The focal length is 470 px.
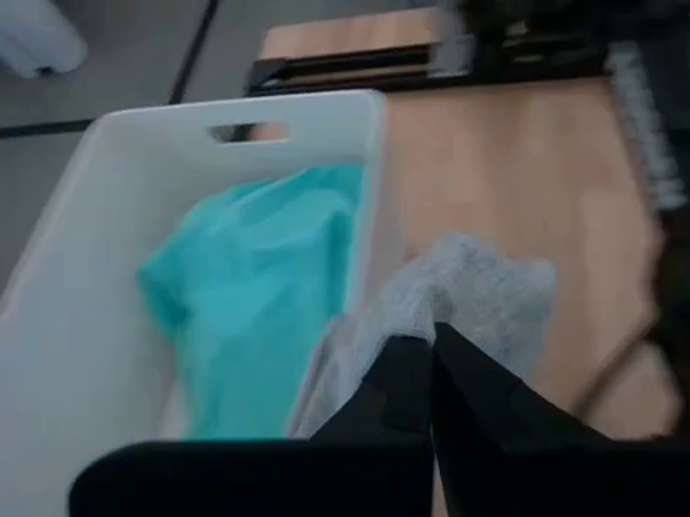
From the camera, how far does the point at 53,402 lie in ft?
1.36

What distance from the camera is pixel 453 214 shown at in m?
0.57

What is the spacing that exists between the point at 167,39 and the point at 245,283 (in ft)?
7.96

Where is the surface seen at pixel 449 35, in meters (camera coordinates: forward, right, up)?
(0.700, 0.160, 0.342)

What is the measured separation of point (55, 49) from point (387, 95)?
240.4cm

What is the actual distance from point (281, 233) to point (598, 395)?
1.109ft

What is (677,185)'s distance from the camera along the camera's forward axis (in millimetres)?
222

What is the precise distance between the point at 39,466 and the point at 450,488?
1.422 feet

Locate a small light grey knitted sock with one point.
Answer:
(480, 293)

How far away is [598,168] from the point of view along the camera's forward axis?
53.5cm

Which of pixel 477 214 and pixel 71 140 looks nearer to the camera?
pixel 477 214

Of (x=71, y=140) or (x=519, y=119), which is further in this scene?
(x=71, y=140)

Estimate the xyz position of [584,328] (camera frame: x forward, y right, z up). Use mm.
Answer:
(456, 246, -72)

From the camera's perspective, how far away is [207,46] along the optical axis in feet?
7.59

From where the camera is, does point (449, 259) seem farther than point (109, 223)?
No

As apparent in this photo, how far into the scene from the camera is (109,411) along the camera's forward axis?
0.46 metres

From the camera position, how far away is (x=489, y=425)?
6.1cm

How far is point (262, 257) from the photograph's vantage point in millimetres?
427
